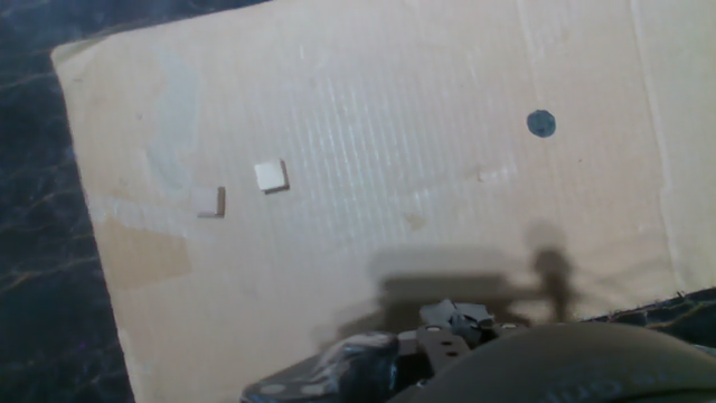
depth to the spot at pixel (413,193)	360 millimeters.
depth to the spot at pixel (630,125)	367 millimeters.
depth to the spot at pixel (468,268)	362 millimeters.
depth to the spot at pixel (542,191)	366 millimeters.
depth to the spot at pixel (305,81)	360 millimeters.
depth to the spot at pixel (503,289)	364 millimeters.
